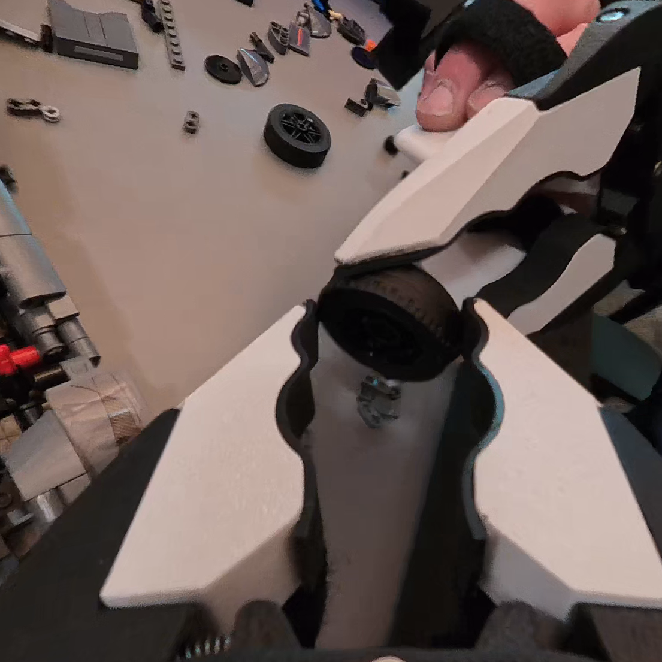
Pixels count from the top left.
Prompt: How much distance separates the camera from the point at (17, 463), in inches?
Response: 5.8 inches

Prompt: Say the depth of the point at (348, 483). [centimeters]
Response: 23.3 centimeters

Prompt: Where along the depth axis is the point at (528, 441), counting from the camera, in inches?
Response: 3.1 inches

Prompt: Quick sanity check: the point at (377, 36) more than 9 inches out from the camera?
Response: Yes

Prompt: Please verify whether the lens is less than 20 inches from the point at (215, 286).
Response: Yes

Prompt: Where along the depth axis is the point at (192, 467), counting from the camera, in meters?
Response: 0.082 meters

